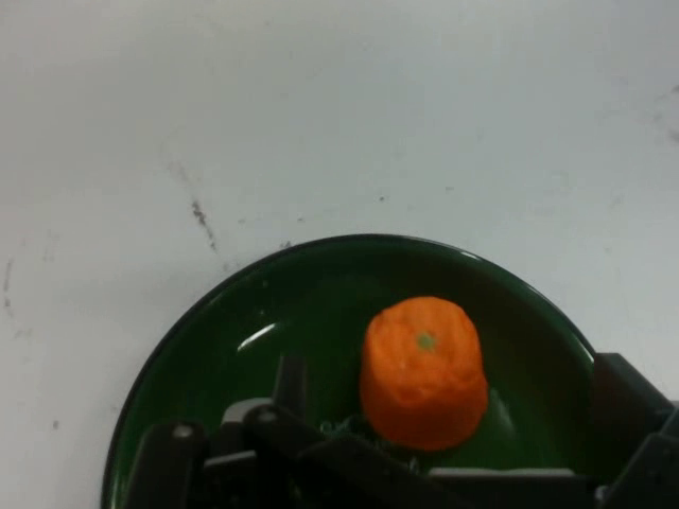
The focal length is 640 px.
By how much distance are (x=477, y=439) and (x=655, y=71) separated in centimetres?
26.1

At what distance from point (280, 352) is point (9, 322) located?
0.511 ft

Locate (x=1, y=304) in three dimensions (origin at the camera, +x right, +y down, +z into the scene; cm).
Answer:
(-18.8, 2.8, 36.0)

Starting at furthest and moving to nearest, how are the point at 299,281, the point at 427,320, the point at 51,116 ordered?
the point at 51,116, the point at 299,281, the point at 427,320

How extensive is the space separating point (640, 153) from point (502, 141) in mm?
77

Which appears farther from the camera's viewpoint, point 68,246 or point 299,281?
point 68,246

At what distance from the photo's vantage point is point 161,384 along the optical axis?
0.969 feet

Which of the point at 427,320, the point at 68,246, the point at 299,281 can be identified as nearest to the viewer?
the point at 427,320

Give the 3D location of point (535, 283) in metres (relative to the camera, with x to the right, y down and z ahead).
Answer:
(0.101, 0.016, 0.335)

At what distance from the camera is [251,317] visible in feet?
1.045

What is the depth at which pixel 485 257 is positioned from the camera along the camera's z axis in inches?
13.61

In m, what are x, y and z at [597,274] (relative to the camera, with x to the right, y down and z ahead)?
(0.133, 0.011, 0.334)

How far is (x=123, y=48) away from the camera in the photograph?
45.9 centimetres

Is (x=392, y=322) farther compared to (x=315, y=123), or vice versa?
(x=315, y=123)

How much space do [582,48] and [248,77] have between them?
0.218m

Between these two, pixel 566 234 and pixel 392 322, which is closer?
pixel 392 322

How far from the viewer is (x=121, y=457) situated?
276mm

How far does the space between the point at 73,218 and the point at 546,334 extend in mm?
276

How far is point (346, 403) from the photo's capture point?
306mm

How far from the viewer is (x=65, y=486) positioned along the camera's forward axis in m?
0.305

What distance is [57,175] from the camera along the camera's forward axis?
1.327 ft

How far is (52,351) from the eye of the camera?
342 millimetres

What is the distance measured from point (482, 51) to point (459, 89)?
3.6cm
